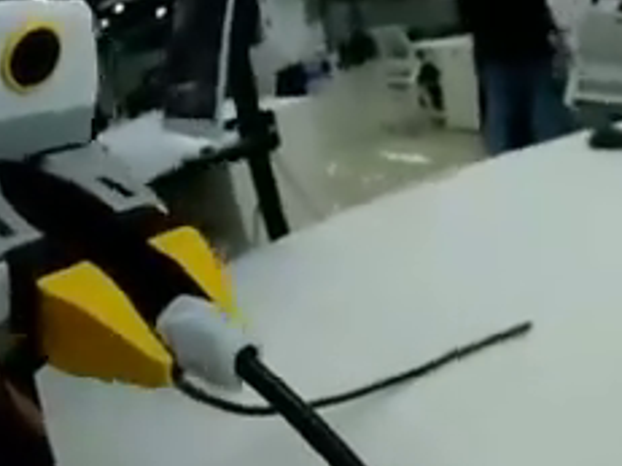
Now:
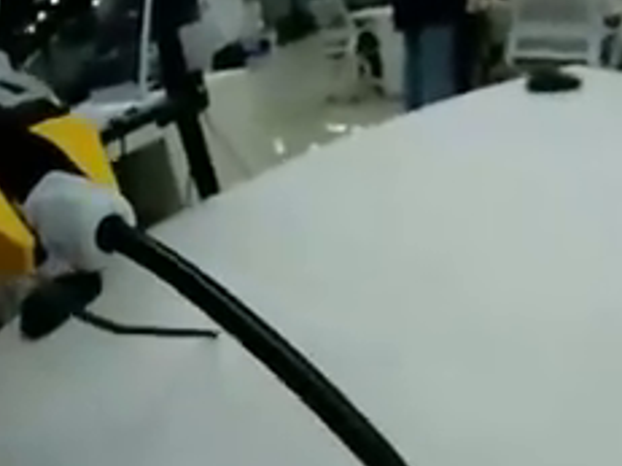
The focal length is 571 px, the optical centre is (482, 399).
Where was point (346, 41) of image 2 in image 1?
[408, 72]
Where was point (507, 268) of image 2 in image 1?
[566, 340]
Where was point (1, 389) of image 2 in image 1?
[76, 423]
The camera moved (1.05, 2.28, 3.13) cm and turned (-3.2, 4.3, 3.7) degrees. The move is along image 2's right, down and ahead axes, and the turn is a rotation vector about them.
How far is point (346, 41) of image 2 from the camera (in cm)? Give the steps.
Match in image 1: (408, 72)
Lens distortion: too large to triangulate
Depth ≈ 391.0 cm
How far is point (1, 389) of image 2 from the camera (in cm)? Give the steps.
Match in image 1: (76, 423)
Lens distortion: too large to triangulate
Depth ≈ 36.3 cm
